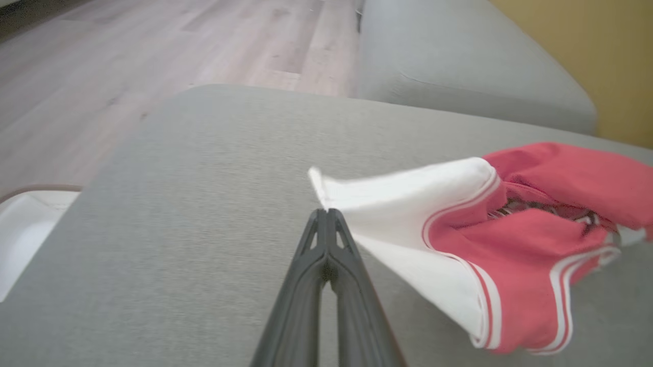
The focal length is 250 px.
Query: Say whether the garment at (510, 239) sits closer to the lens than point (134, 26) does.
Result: yes
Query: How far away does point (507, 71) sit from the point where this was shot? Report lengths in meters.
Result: roughly 0.582 meters
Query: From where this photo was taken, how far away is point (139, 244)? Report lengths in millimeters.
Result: roughly 221 millimeters
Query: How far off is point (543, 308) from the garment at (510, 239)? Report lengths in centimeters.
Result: roughly 5.2 centimeters
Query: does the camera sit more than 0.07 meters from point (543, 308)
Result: yes
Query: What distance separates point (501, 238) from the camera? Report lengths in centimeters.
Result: roughly 18.7 centimeters
